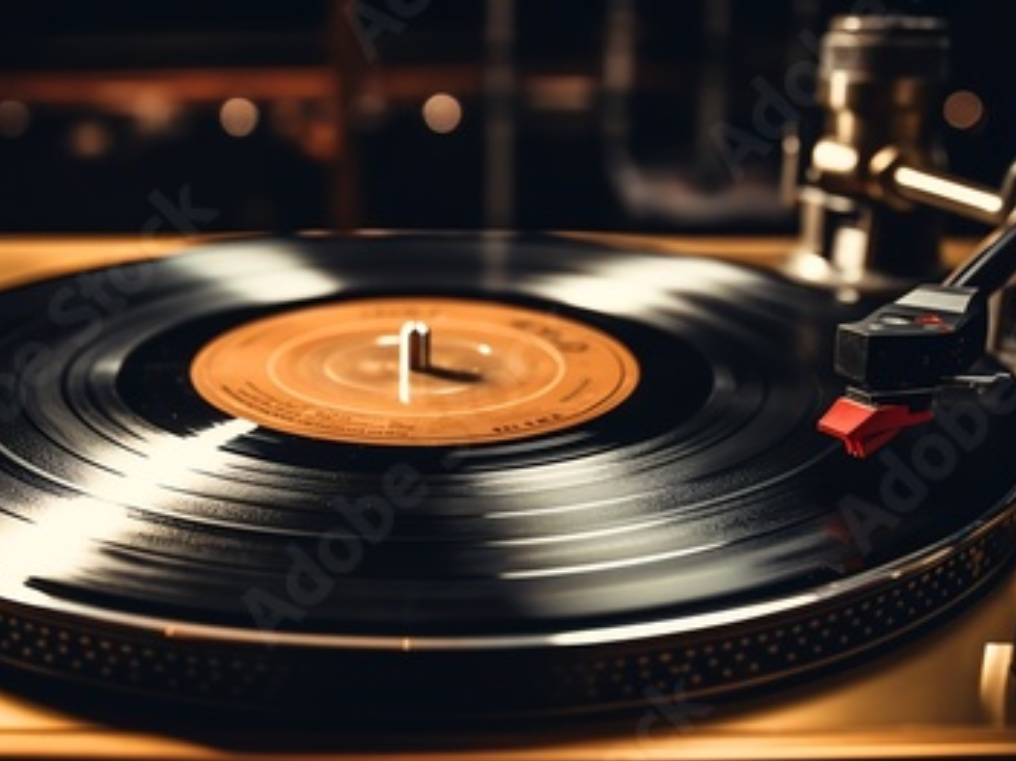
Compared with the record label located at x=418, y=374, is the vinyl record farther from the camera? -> no
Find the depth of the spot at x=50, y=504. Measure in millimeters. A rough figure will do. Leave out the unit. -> 434
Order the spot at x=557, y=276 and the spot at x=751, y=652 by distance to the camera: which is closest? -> spot at x=751, y=652
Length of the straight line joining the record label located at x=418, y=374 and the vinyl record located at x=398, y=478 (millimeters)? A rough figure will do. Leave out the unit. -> 97
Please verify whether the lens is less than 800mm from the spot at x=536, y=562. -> yes
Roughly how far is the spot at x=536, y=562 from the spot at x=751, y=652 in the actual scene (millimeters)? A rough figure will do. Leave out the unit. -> 45
